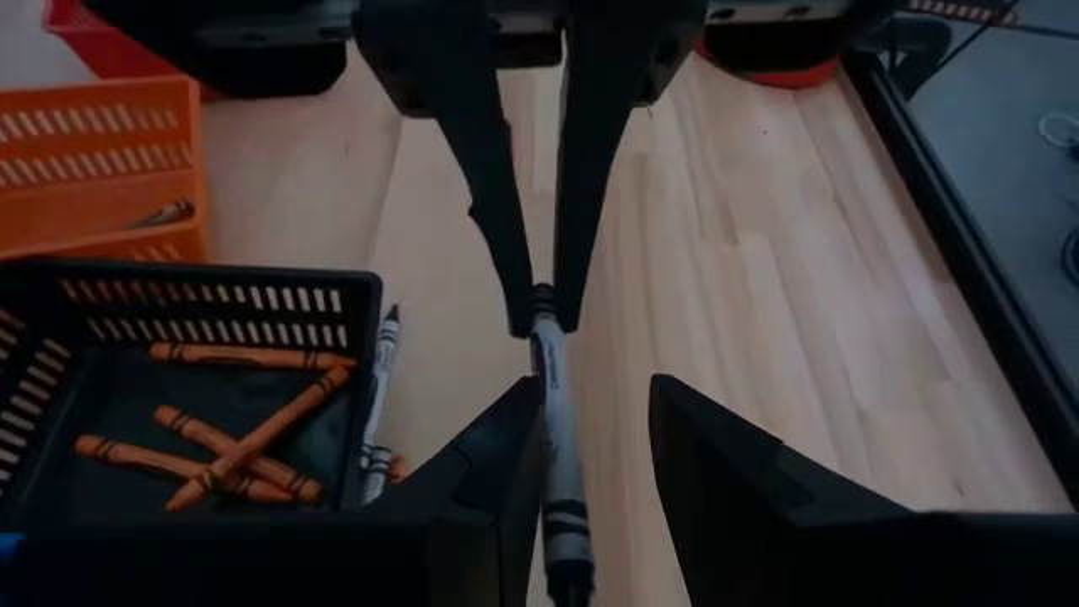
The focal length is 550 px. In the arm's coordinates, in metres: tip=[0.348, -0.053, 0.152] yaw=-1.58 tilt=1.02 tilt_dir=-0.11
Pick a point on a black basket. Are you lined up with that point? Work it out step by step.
Black basket: at (88, 311)
Spot straight below the gripper: (512, 567)
Gap right in the image ≈ -0.196 m
Gap up in the image ≈ 0.092 m
Image right, in the arm's axes = (cos(yaw), sin(yaw)) = (cos(-1.58), sin(-1.58)) = (-0.009, -1.000)
Image up, in the arm's axes = (-sin(yaw), cos(yaw)) = (1.000, -0.009)
Move = gap right × image right + gap up × image up = -0.196 × (-0.009, -1.000) + 0.092 × (1.000, -0.009) = (0.094, 0.195) m
Target = tip + move = (0.348, -0.053) + (0.094, 0.195) = (0.442, 0.142) m
Length of the move = √(0.094² + 0.195²) = 0.216 m
Lined up (within 0.02 m)? 0.216 ≥ 0.02, so no
